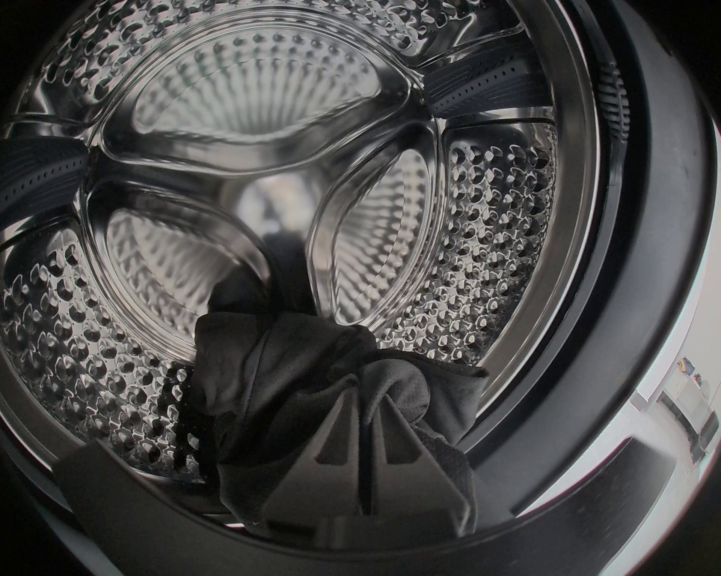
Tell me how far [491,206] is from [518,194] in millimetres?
42

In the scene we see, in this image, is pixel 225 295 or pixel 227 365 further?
pixel 225 295

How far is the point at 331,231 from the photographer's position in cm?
21.8

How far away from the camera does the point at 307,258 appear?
0.219m

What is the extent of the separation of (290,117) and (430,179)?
0.727 ft

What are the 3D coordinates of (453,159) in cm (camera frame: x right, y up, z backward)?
(13.6, 19.0, -23.8)

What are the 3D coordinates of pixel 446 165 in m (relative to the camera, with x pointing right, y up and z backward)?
(0.132, 0.187, -0.254)

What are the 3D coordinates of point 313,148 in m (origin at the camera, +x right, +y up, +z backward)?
(-0.048, 0.141, -0.169)

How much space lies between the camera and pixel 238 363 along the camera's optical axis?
0.471 feet

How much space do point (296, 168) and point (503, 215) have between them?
0.249 metres

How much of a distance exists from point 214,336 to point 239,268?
0.277ft

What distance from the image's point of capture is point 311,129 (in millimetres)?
164

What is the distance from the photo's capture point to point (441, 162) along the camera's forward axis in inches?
10.15

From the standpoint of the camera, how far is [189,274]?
193mm

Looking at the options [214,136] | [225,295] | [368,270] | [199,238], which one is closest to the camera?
[214,136]

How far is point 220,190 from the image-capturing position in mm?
151

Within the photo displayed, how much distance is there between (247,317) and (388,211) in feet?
0.769

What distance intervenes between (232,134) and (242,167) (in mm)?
38

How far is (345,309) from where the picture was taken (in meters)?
0.299

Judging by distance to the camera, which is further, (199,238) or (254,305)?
(254,305)

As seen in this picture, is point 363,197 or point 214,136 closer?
point 214,136

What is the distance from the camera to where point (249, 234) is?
0.603 ft

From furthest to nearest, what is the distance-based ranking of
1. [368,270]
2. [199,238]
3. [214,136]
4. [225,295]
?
1. [368,270]
2. [225,295]
3. [199,238]
4. [214,136]
